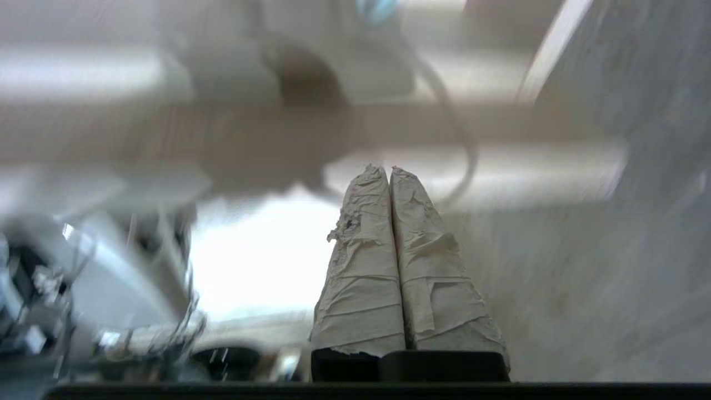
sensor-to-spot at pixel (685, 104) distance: 24.6 centimetres
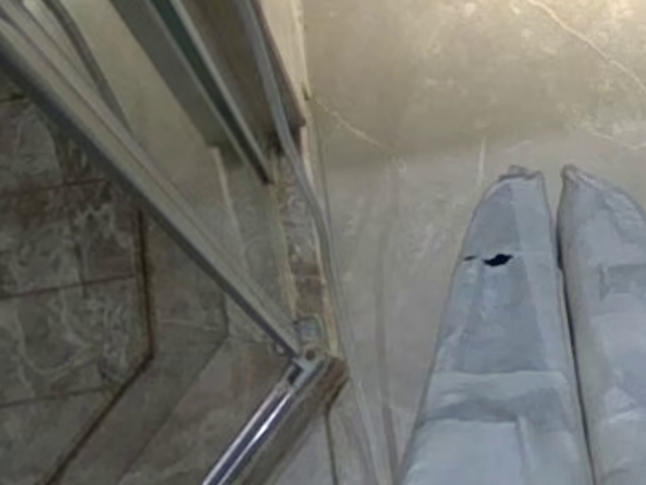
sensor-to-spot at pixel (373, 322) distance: 60.8 centimetres
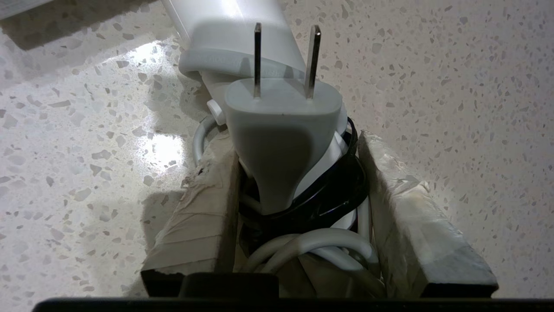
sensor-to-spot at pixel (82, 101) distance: 14.7 centimetres
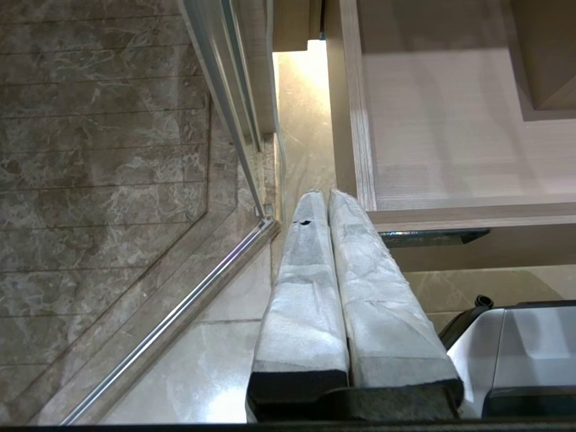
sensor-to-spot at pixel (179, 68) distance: 64.1 centimetres
